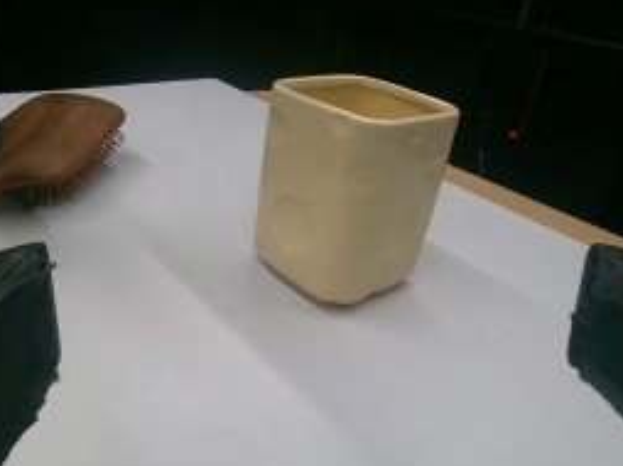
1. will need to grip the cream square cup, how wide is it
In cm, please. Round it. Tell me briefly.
Edge to edge, the cream square cup spans 10 centimeters.
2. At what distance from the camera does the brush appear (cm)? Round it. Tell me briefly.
From the viewpoint of this photo, the brush is 37 centimeters away.
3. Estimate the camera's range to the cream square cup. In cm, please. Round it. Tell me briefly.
Seen from the camera, the cream square cup lies at a depth of 25 centimeters.
